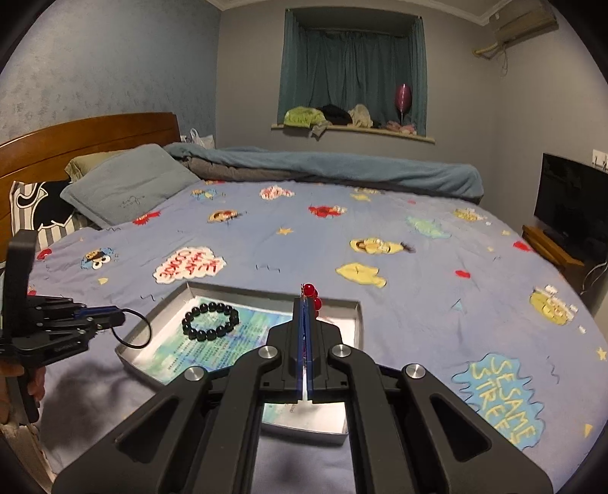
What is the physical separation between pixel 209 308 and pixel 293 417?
0.221 metres

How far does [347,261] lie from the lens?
1.590 ft

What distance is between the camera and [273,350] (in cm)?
7.9

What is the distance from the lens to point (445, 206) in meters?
0.848

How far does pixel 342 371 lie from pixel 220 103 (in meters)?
2.737

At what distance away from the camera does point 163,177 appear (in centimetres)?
100.1

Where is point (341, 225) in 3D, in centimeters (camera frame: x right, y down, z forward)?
(11.6, -6.7, 66.5)

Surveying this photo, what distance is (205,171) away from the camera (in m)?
1.204

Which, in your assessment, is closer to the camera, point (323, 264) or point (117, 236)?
point (323, 264)

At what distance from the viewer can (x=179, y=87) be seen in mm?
1485

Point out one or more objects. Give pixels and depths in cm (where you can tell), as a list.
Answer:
- rolled blanket (334, 167): 112.2 cm
- grey tray (357, 315)
- black bead bracelet (210, 323)
- wooden headboard (87, 133)
- TV (574, 198)
- red-bead tassel ornament (311, 292)

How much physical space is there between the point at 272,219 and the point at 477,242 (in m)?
0.632

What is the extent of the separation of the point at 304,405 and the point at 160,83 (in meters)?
2.127

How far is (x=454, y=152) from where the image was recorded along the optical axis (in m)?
1.814

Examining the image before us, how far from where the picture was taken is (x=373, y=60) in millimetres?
2015

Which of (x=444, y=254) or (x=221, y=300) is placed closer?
(x=221, y=300)

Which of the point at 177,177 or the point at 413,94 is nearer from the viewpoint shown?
the point at 177,177

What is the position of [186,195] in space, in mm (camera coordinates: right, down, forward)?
(-499, -231, 914)
